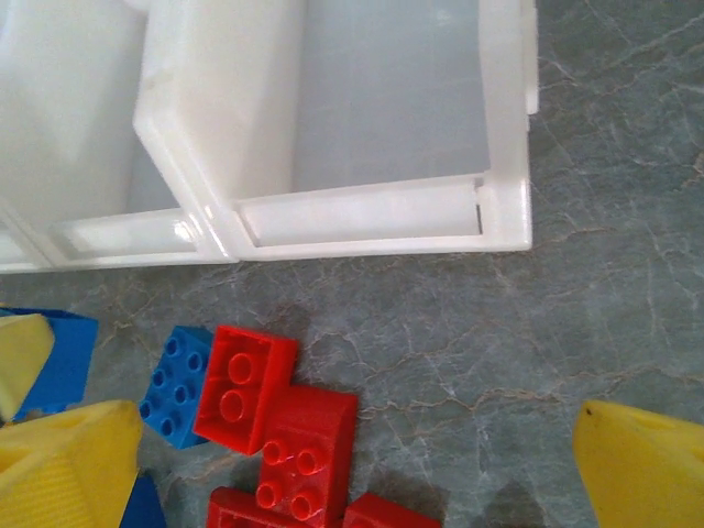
Operator: Does this frame include the red brick? Yes or no?
Robot: Yes.
